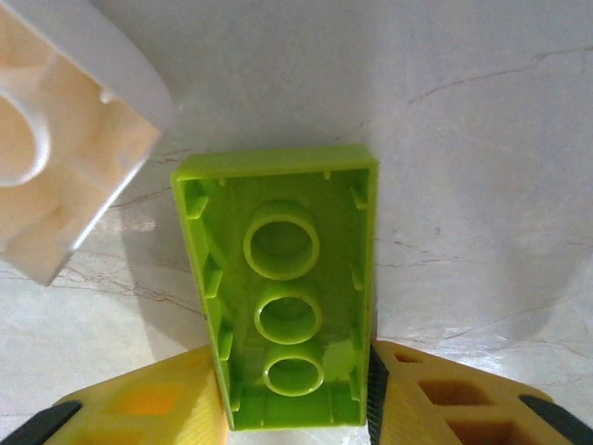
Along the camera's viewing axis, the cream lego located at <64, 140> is 0.04 m out.
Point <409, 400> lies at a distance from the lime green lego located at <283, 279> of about 0.03 m.
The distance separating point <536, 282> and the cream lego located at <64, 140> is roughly 0.10 m.
